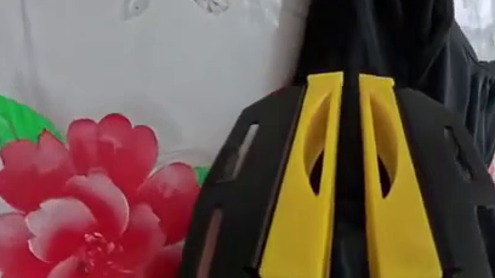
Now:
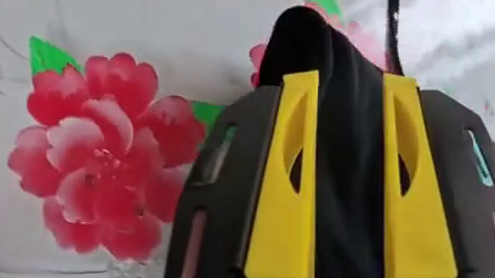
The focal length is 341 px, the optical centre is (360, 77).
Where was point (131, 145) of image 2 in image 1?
[127, 224]
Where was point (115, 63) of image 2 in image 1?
[106, 127]
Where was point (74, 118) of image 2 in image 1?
[58, 199]
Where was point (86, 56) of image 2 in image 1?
[68, 119]
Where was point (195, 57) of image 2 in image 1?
[202, 114]
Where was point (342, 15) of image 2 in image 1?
hidden
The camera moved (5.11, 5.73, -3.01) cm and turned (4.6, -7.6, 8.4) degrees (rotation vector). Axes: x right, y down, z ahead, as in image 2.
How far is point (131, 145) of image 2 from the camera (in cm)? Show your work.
In image 1: (127, 224)
Lens distortion: too large to triangulate
Depth ≈ 17.1 cm
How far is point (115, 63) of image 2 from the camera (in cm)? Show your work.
In image 1: (106, 127)
Lens distortion: too large to triangulate
Depth ≈ 17.1 cm
